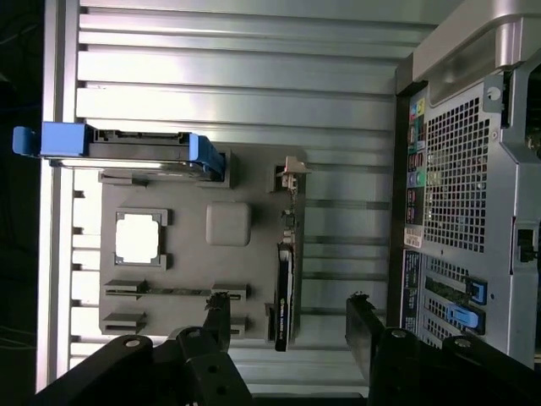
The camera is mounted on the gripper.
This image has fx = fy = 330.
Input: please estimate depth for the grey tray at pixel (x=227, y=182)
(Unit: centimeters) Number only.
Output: 32.0
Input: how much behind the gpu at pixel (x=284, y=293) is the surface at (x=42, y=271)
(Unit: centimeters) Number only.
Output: 7.7
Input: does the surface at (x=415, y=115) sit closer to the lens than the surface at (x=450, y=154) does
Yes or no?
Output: no
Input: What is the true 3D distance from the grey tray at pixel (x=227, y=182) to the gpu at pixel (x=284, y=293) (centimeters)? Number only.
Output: 11.6
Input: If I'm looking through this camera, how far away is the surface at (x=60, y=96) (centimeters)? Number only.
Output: 36.3
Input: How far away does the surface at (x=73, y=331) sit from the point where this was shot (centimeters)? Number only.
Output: 36.7
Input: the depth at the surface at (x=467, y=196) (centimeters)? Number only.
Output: 24.9
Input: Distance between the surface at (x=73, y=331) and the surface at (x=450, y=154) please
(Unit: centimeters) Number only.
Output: 42.0
